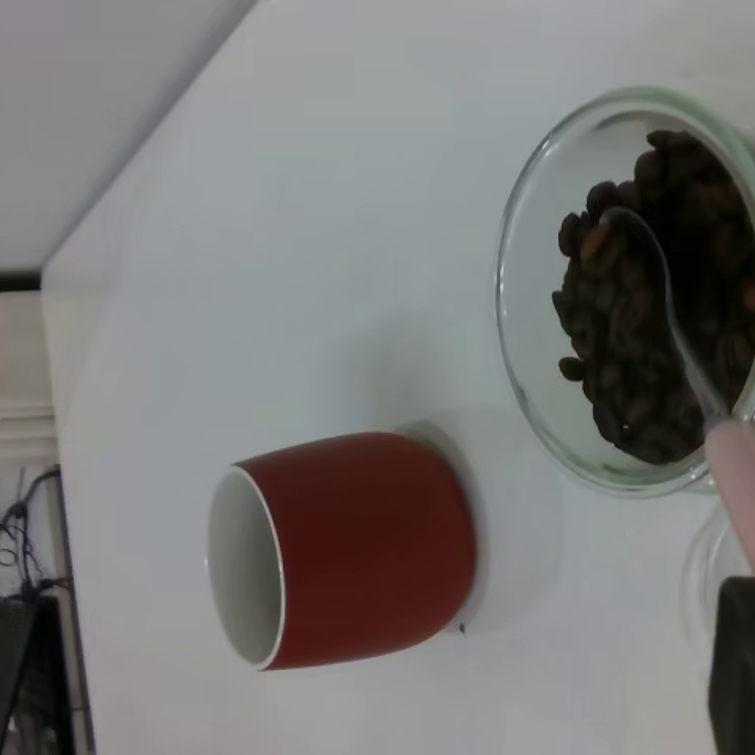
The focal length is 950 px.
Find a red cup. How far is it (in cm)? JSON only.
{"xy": [340, 554], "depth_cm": 35.2}
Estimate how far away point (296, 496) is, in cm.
35.6
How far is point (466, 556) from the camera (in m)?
0.386
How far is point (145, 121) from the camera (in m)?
0.660
